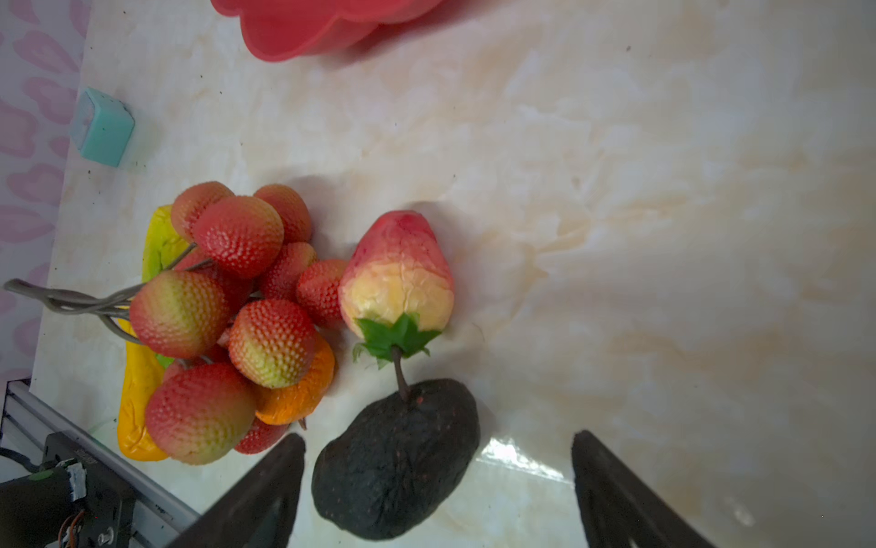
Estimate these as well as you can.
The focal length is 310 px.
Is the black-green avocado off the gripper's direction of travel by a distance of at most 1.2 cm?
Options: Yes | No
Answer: No
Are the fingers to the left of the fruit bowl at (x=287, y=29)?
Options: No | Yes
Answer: No
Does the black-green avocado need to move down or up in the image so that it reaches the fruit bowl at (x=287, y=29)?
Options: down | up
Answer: up
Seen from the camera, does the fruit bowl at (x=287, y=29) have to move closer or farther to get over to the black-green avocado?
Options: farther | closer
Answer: closer
